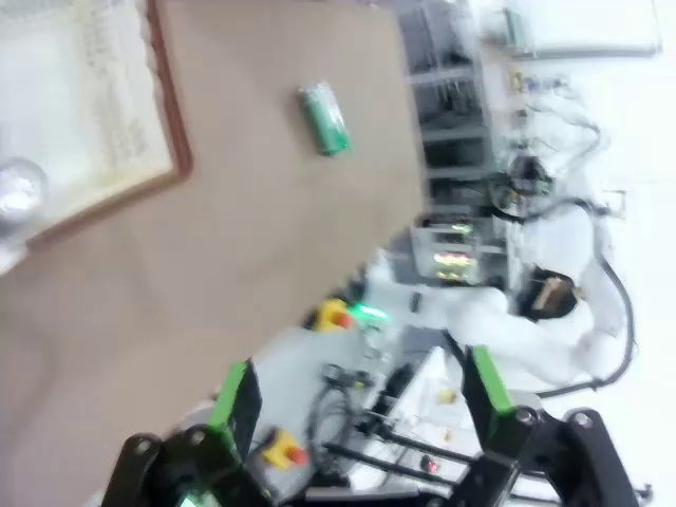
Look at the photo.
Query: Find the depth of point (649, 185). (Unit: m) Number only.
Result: 3.058
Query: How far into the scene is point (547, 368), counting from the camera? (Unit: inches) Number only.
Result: 31.2
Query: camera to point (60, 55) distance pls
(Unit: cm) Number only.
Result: 31.2
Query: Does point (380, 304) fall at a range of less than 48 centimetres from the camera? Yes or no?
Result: No
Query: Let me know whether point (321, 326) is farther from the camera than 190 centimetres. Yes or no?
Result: No
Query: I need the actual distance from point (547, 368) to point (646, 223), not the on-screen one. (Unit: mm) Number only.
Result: 3832
